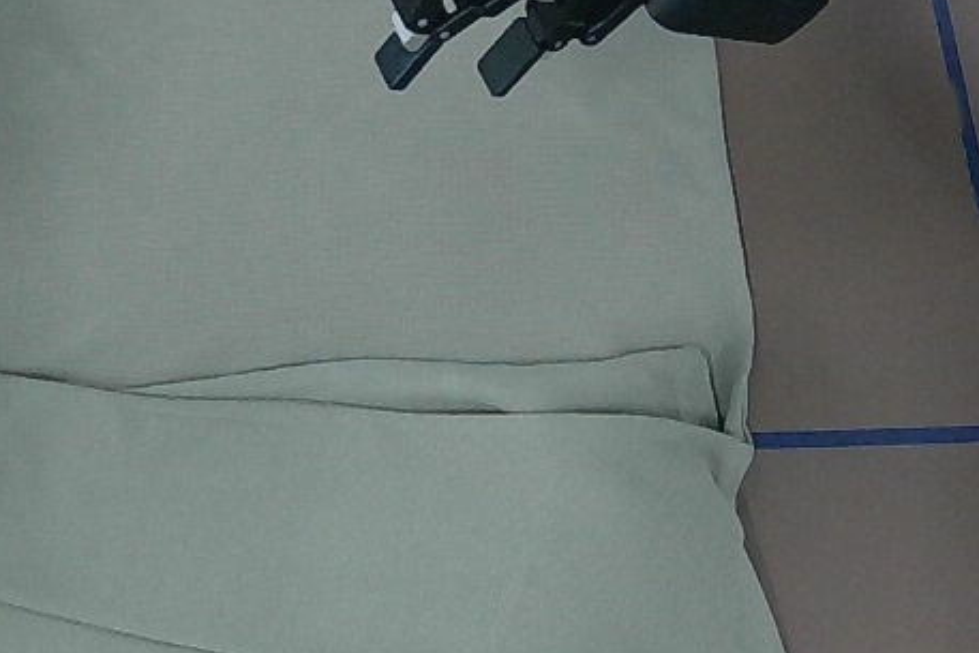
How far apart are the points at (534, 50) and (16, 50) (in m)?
0.383
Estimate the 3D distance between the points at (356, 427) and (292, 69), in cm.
24.3
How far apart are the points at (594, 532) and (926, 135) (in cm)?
34.2
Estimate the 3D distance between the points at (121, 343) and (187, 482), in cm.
9.6
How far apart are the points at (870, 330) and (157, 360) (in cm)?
41.9
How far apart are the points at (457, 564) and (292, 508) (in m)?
0.095
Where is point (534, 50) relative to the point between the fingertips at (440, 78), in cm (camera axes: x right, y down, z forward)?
4.5, -1.3, -0.6
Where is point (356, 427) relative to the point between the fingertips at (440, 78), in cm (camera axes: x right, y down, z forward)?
-4.7, 18.1, 11.0
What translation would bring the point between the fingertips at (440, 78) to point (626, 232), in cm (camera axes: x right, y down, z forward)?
11.2, 7.1, 18.1
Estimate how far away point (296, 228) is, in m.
0.887
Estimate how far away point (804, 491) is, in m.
0.839
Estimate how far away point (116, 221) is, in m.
0.883
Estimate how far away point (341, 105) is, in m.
0.922
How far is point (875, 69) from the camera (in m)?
0.960
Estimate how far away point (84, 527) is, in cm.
80.0
